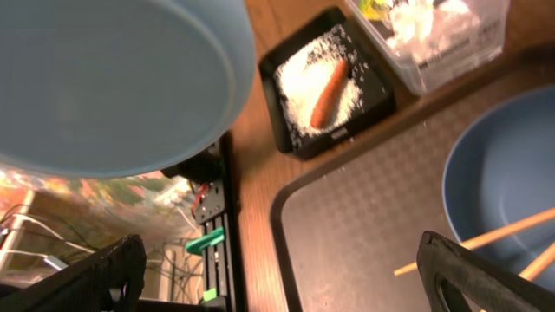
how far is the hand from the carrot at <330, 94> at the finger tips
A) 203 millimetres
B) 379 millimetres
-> B) 379 millimetres
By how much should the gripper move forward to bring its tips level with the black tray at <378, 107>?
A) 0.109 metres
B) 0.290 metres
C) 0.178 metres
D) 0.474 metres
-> B) 0.290 metres
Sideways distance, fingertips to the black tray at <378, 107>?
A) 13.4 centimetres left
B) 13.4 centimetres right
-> B) 13.4 centimetres right
